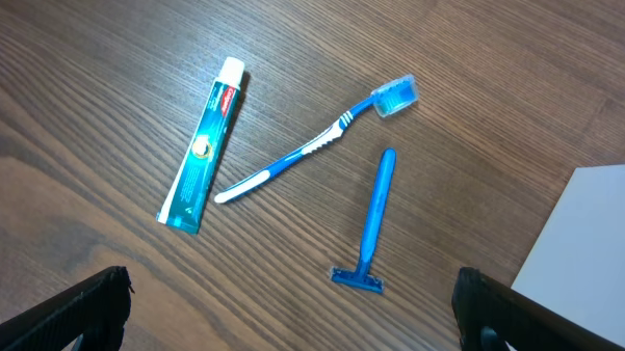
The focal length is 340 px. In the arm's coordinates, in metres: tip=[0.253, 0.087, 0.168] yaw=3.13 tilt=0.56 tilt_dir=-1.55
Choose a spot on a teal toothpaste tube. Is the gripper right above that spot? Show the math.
Teal toothpaste tube: at (179, 215)
Going straight down, the gripper lands at: (297, 228)
Offset right in the image: about -0.095 m
Offset up in the image: about 0.009 m
Image right, in the arm's axes = (cos(yaw), sin(yaw)) = (cos(3.13), sin(3.13)) = (-1.000, 0.012)
Image up, in the arm's axes = (-sin(yaw), cos(yaw)) = (-0.012, -1.000)
Move = offset right * image right + offset up * image up = -0.095 * (-1.000, 0.012) + 0.009 * (-0.012, -1.000) = (0.095, -0.010) m
Target = tip + move = (0.253, 0.087) + (0.095, -0.010) = (0.348, 0.077) m
Distance to move = sqrt(0.095^2 + (-0.010)^2) = 0.096 m
Lined up (within 0.02 m)? 0.096 >= 0.02, so no
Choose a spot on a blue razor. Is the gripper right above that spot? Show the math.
Blue razor: at (357, 278)
Going straight down, the gripper lands at: (297, 228)
Offset right in the image: about 0.047 m
Offset up in the image: about -0.037 m
Image right, in the arm's axes = (cos(yaw), sin(yaw)) = (cos(3.13), sin(3.13)) = (-1.000, 0.012)
Image up, in the arm's axes = (-sin(yaw), cos(yaw)) = (-0.012, -1.000)
Move = offset right * image right + offset up * image up = 0.047 * (-1.000, 0.012) + (-0.037) * (-0.012, -1.000) = (-0.047, 0.038) m
Target = tip + move = (0.253, 0.087) + (-0.047, 0.038) = (0.206, 0.125) m
Distance to move = sqrt((-0.047)^2 + 0.038^2) = 0.060 m
Lined up (within 0.02 m)? 0.060 >= 0.02, so no
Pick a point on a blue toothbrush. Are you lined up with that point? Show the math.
Blue toothbrush: at (393, 97)
Going straight down, the gripper lands at: (297, 228)
Offset right in the image: about 0.077 m
Offset up in the image: about 0.106 m
Image right, in the arm's axes = (cos(yaw), sin(yaw)) = (cos(3.13), sin(3.13)) = (-1.000, 0.012)
Image up, in the arm's axes = (-sin(yaw), cos(yaw)) = (-0.012, -1.000)
Move = offset right * image right + offset up * image up = 0.077 * (-1.000, 0.012) + 0.106 * (-0.012, -1.000) = (-0.078, -0.105) m
Target = tip + move = (0.253, 0.087) + (-0.078, -0.105) = (0.175, -0.018) m
Distance to move = sqrt((-0.078)^2 + (-0.105)^2) = 0.131 m
Lined up (within 0.02 m)? 0.131 >= 0.02, so no
